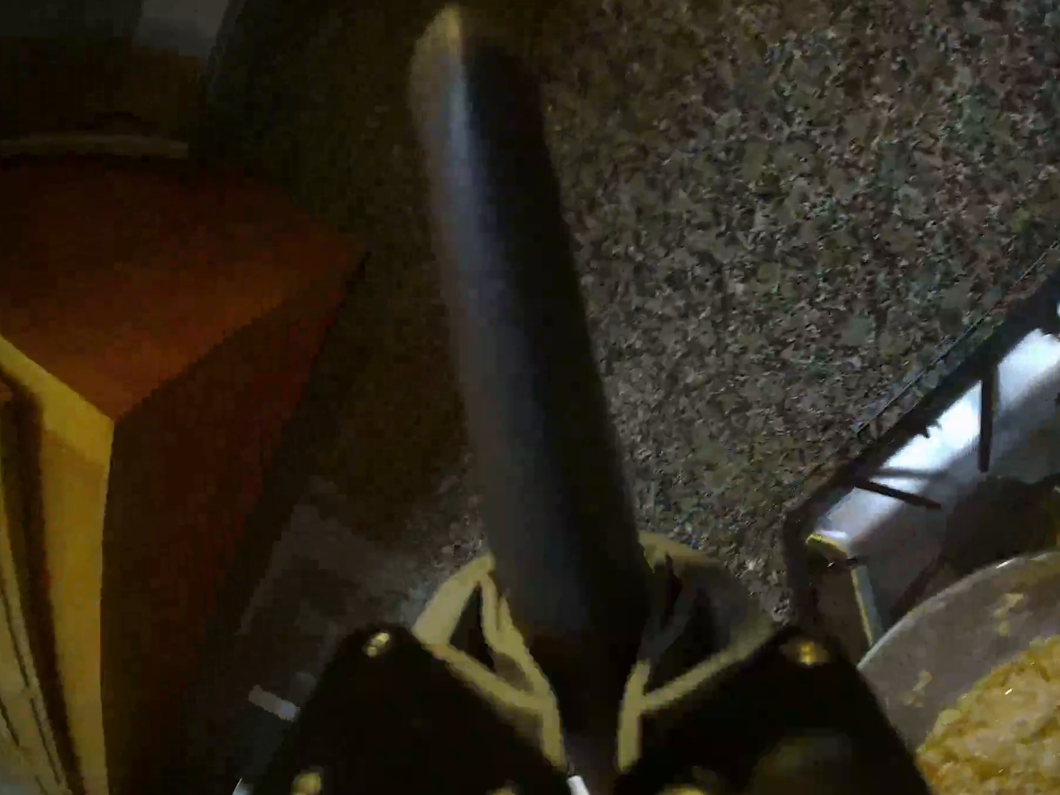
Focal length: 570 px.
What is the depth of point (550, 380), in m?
0.081
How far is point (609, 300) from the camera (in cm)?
48.0
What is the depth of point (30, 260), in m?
0.258
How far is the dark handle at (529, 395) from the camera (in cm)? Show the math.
Real span: about 2.1 cm
Opposite edges: (465, 411), (599, 380)
Apparent span = sqrt((599 - 465)^2 + (411 - 380)^2) = 138 px
Depth = focal length * real span / apparent span = 570 * 2.1 / 138 = 8.7 cm
